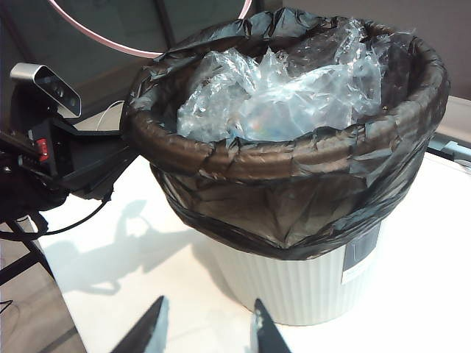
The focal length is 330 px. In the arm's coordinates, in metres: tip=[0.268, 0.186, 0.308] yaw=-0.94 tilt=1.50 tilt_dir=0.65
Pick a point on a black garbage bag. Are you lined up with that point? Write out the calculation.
Black garbage bag: pixel (294, 213)
Spot straight below the gripper: below the picture
Error right in the picture ≈ 0.030 m
Error up in the picture ≈ 0.103 m
Picture right, in the arm's axes = (cos(yaw), sin(yaw)) = (cos(-0.94), sin(-0.94)) = (0.590, -0.808)
Picture up, in the arm's axes = (-sin(yaw), cos(yaw)) = (0.808, 0.590)
Move = error right × picture right + error up × picture up = 0.030 × (0.590, -0.808) + 0.103 × (0.808, 0.590) = (0.101, 0.037) m
Target = tip + move = (0.268, 0.186) + (0.101, 0.037) = (0.369, 0.223) m
Distance to move = √(0.101² + 0.037²) = 0.108 m
Lined up (within 0.02 m)? 0.108 ≥ 0.02, so no
